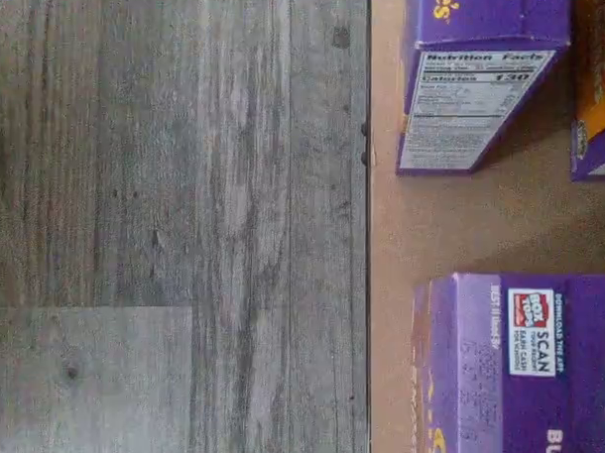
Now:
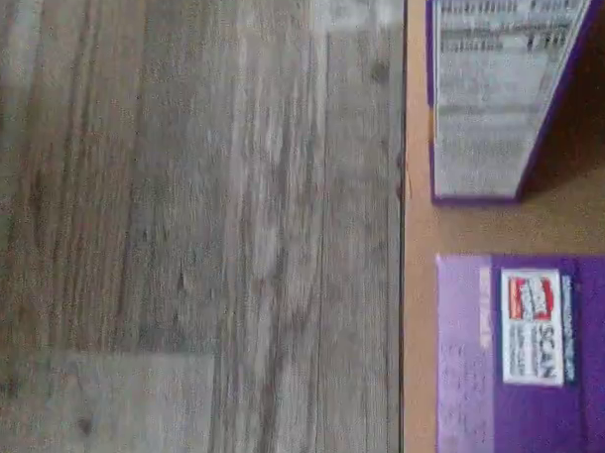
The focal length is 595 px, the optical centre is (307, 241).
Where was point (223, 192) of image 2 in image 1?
[192, 153]
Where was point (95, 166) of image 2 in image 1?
[60, 124]
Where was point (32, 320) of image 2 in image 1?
[8, 277]
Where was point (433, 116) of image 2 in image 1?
[408, 119]
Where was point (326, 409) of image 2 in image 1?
[296, 350]
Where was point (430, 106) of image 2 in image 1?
[406, 113]
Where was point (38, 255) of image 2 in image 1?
[8, 214]
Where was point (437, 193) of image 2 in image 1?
[402, 167]
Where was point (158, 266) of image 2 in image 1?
[131, 224]
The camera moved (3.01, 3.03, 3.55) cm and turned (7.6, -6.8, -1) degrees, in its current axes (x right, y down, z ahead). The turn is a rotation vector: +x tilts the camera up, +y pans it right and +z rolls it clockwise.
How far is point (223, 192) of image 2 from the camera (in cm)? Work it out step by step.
Match in image 1: (192, 153)
Lens distortion: small
Corrected for the turn = (192, 153) rotated by (-7.6, 6.8, 1) degrees = (266, 232)
Shift in x = 266 - 223 = 43 px
Pixels from centre = 266 - 307 = -41 px
Depth = (focal length * move right - pixels from centre * move ahead) / shift = (595 * 3.01 - (-41) * 3.55) / 43 = (1790.95 - (-145.55)) / 43 = 1936.5 / 43 = 45.0 cm
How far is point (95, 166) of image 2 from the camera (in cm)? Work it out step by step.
Match in image 1: (60, 124)
Lens distortion: small
Corrected for the turn = (60, 124) rotated by (-7.6, 6.8, 1) degrees = (144, 204)
Shift in x = 144 - 95 = 49 px
Pixels from centre = 144 - 307 = -163 px
Depth = (focal length * move right - pixels from centre * move ahead) / shift = (595 * 3.01 - (-163) * 3.55) / 49 = (1790.95 - (-578.65)) / 49 = 2369.6 / 49 = 48.4 cm
